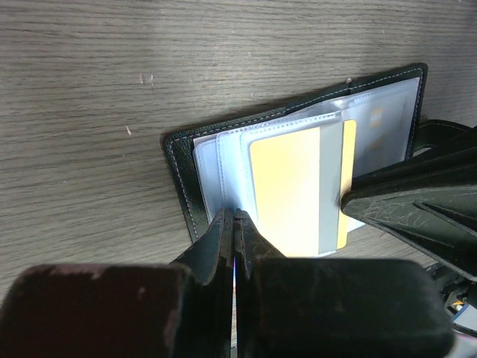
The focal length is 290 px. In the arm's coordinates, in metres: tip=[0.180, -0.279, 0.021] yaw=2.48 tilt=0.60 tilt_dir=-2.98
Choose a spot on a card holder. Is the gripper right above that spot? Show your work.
Card holder: pixel (179, 145)
Spot straight below the gripper: (225, 207)
Offset right in the image ≈ -0.023 m
Offset up in the image ≈ 0.039 m
Image right, in the arm's axes = (cos(yaw), sin(yaw)) = (cos(2.48), sin(2.48)) = (-0.789, 0.614)
Image up, in the arm's axes = (-sin(yaw), cos(yaw)) = (-0.614, -0.789)
Move = offset right × image right + offset up × image up = -0.023 × (-0.789, 0.614) + 0.039 × (-0.614, -0.789) = (-0.006, -0.045) m
Goal = tip + move = (0.180, -0.279) + (-0.006, -0.045) = (0.174, -0.324) m
Length of the move = √((-0.006)² + (-0.045)²) = 0.045 m
Lined up (within 0.02 m)? 0.045 ≥ 0.02, so no
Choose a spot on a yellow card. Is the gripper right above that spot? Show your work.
Yellow card: pixel (285, 160)
Spot straight below the gripper: (225, 207)
Offset right in the image ≈ 0.028 m
Offset up in the image ≈ 0.027 m
Image right, in the arm's axes = (cos(yaw), sin(yaw)) = (cos(2.48), sin(2.48)) = (-0.789, 0.614)
Image up, in the arm's axes = (-sin(yaw), cos(yaw)) = (-0.614, -0.789)
Move = offset right × image right + offset up × image up = 0.028 × (-0.789, 0.614) + 0.027 × (-0.614, -0.789) = (-0.039, -0.004) m
Goal = tip + move = (0.180, -0.279) + (-0.039, -0.004) = (0.141, -0.283) m
Length of the move = √((-0.039)² + (-0.004)²) = 0.039 m
Lined up (within 0.02 m)? 0.039 ≥ 0.02, so no
